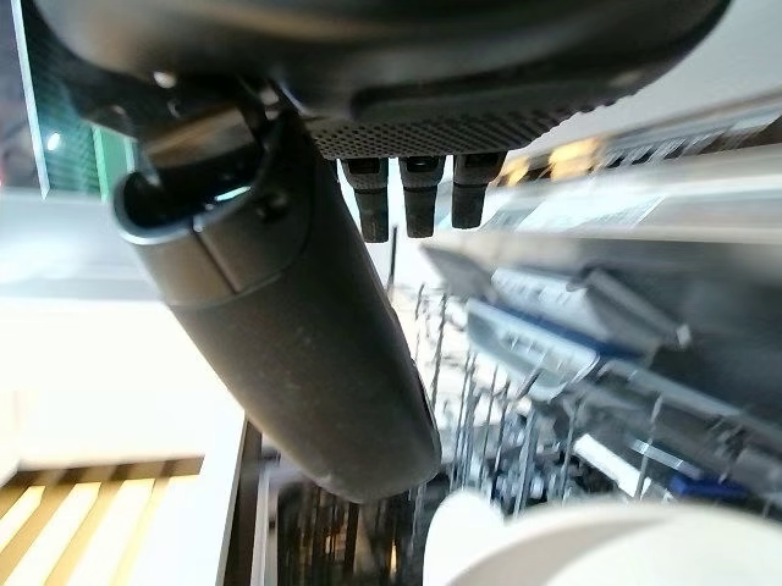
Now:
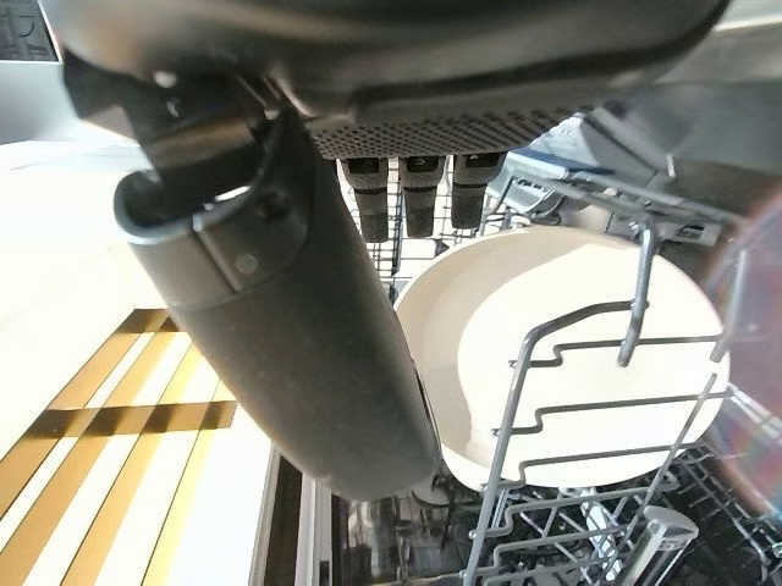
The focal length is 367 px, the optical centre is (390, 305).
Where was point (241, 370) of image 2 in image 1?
on the gripper
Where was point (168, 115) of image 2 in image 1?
on the gripper
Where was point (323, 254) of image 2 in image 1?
on the gripper
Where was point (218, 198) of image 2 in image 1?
on the gripper
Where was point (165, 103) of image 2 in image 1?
on the gripper
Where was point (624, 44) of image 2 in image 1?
on the gripper
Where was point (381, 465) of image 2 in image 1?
on the gripper
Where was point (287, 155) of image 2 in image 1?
on the gripper
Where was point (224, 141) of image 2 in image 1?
on the gripper
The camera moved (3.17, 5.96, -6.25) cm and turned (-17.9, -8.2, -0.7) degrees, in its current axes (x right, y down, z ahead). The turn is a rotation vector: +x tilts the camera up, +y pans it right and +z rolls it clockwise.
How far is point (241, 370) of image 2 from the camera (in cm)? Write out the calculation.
In image 1: it moves with the camera, so can't triangulate
Estimated depth ≈ 6.4 cm
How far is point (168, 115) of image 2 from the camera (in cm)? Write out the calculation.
In image 1: it moves with the camera, so can't triangulate
Estimated depth ≈ 4.6 cm
